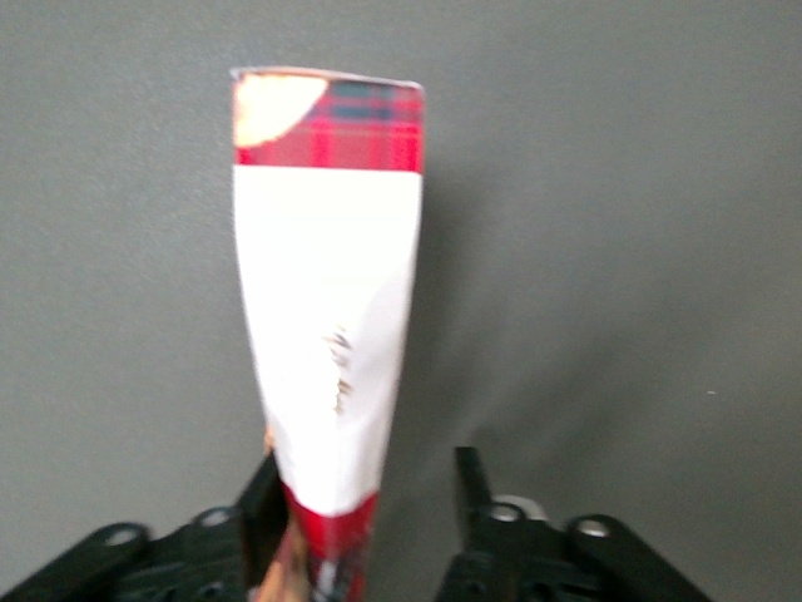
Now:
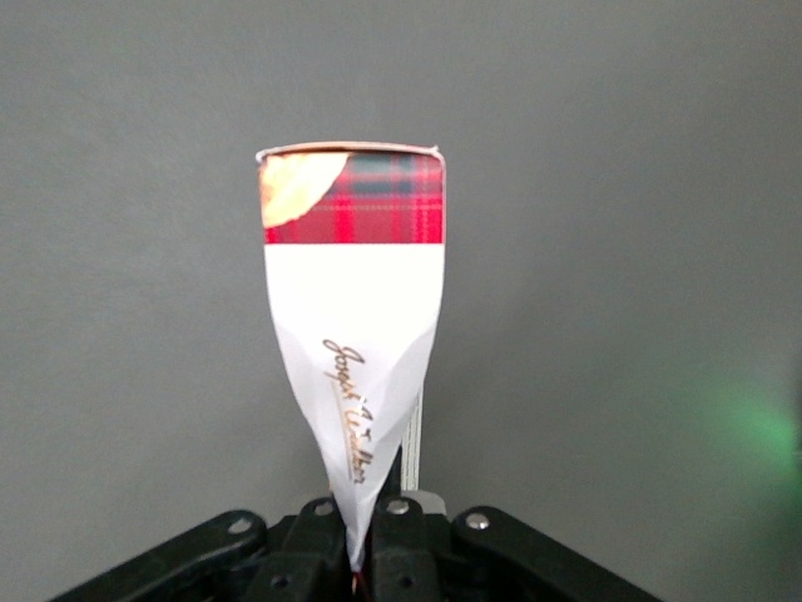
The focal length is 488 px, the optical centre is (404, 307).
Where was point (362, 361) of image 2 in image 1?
moved
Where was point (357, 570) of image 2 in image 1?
on the gripper
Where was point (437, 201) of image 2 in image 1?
moved
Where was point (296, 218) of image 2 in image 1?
moved
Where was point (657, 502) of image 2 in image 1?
out of view
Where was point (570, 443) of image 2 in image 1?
[698, 368]
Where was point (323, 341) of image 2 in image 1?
moved
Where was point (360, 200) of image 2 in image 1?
moved
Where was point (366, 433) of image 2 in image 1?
moved
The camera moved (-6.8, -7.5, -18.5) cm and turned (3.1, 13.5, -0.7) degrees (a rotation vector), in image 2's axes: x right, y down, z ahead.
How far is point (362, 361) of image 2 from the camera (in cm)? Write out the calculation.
Match in image 1: it moved, so can't triangulate
Depth ~ 10.5 cm
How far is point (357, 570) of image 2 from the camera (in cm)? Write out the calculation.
Match in image 1: it moves with the camera, so can't triangulate
Depth ~ 11.7 cm
